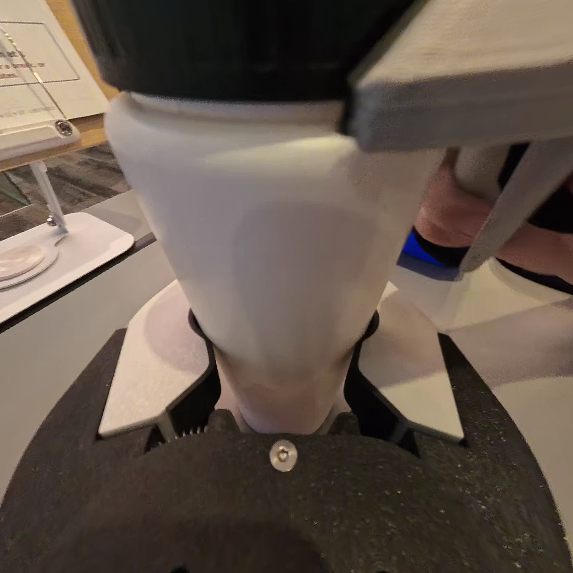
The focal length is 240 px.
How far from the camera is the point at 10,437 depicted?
170mm

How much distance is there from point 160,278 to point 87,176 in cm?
293.6

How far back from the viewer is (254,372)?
8.4cm

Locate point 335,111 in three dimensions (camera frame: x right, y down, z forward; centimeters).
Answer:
(0.7, -2.5, 3.5)

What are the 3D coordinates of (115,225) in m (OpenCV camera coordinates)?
(-0.256, -0.091, 0.360)

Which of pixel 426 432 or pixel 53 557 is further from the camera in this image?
pixel 426 432

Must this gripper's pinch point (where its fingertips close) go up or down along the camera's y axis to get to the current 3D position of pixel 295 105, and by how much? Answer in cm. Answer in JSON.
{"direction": "up", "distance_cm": 1.8}

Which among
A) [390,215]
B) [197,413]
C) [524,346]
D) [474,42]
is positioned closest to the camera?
[474,42]

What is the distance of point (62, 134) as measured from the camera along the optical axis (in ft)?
0.692

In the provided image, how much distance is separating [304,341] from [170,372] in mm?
40

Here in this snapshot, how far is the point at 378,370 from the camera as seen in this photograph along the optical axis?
0.238 feet

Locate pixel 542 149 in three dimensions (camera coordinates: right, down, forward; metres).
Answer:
(0.039, -0.021, 0.037)

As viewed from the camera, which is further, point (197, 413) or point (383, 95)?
point (197, 413)

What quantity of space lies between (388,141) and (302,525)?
0.062 meters

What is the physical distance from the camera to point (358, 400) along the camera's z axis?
0.072 meters

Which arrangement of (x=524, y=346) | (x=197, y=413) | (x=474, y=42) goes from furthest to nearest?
(x=524, y=346) > (x=197, y=413) > (x=474, y=42)

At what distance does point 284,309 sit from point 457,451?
0.051m

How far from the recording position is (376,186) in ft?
0.131

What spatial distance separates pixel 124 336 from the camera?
82 mm

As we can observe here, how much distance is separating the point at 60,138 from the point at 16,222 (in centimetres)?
241.8

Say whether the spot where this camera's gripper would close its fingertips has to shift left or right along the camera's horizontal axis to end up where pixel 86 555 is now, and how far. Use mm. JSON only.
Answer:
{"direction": "left", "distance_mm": 30}

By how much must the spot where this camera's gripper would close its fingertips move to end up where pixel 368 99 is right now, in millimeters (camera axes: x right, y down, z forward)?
(11, -15, -115)

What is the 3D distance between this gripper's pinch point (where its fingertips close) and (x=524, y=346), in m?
0.231

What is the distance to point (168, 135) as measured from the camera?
3.8 cm

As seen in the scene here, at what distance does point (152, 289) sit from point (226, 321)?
0.240m

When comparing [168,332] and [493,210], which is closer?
[493,210]

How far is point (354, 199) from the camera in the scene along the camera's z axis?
0.040m
